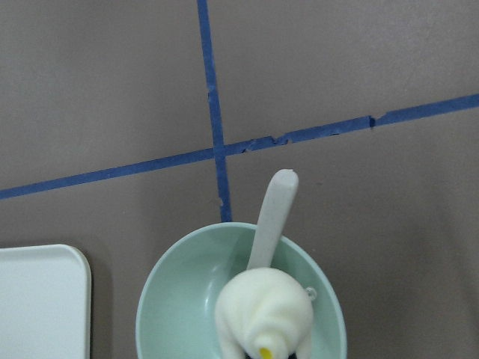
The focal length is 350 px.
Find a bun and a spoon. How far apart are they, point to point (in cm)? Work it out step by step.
Bun: pixel (264, 308), depth: about 17.8 cm
Spoon: pixel (272, 212), depth: about 22.5 cm
Gap in the image plane: about 4.6 cm
Depth gap = 22.5 - 17.8 = 4.7 cm
Total distance = sqrt(gap in the image plane^2 + depth gap^2) = sqrt(4.6^2 + 4.7^2) = 6.6 cm
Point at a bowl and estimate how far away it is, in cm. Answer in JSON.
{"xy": [165, 299], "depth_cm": 24.7}
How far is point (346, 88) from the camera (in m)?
0.276
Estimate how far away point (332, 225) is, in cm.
26.1
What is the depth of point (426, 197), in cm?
24.5
